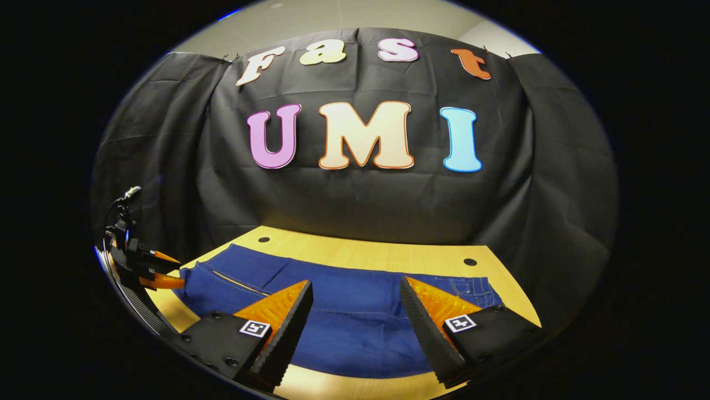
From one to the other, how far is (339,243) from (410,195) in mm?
365

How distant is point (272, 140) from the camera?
0.700 metres

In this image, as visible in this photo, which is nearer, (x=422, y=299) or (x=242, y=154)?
(x=422, y=299)

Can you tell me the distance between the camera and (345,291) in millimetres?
426

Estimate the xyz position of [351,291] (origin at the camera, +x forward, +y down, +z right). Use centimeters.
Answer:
(42.8, 26.4, -1.1)

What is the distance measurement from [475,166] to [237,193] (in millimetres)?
1140

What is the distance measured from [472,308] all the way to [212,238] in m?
1.219

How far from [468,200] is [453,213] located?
0.096 meters

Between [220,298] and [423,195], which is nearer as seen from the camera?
[220,298]

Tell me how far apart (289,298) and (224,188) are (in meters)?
0.931

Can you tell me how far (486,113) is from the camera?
557 millimetres

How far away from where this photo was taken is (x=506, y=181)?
0.611 meters

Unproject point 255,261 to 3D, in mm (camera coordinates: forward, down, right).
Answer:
(529, 227, -352)

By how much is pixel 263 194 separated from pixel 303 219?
243 mm

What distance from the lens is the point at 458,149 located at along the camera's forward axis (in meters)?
0.624

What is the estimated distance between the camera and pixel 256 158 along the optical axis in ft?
2.365

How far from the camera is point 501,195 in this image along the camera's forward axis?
64.0 centimetres

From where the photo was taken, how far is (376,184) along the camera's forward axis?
70.0cm

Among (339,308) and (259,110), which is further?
(259,110)

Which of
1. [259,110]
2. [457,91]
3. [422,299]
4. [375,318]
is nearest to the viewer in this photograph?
[422,299]

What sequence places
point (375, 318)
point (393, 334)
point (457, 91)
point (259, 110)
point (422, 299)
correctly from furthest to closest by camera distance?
point (259, 110)
point (457, 91)
point (375, 318)
point (393, 334)
point (422, 299)

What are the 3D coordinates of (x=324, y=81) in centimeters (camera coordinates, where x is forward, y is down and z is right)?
(62.5, -64.3, -14.2)

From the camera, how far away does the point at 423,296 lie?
110mm
